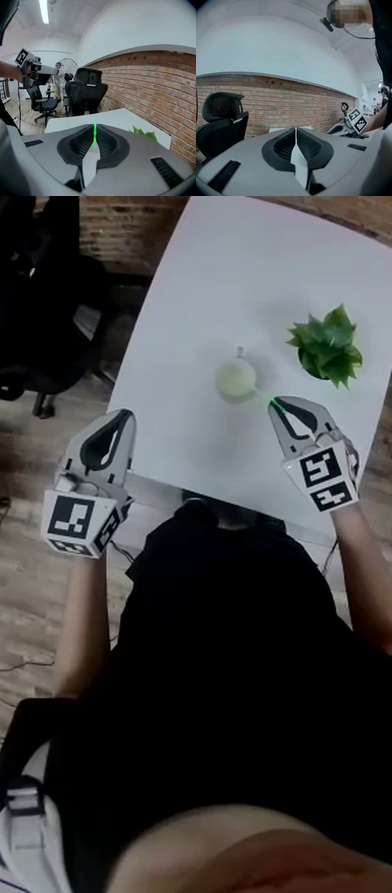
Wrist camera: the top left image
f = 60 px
Based on this photo, what's the distance between the spot at pixel (106, 46) and the plant at (143, 133) in inches?
Answer: 42.2 inches
Based on this photo, what's the distance between the spot at pixel (111, 95) and the spot at pixel (108, 95) in inches?
Answer: 3.2 inches
Based on this photo, what's the distance between the spot at pixel (106, 93) and the spot at pixel (139, 90) in inches?
Answer: 21.0 inches
Based on this photo, what's the distance between the spot at pixel (65, 52) and the spot at pixel (112, 70) in inches?
Answer: 101.3 inches
Say which is nearer to the lens: the plant at (143, 133) or the spot at pixel (112, 70).
Answer: the plant at (143, 133)
how far away is the spot at pixel (106, 46) from the camera in this shot
[inches]
Answer: 28.0 inches
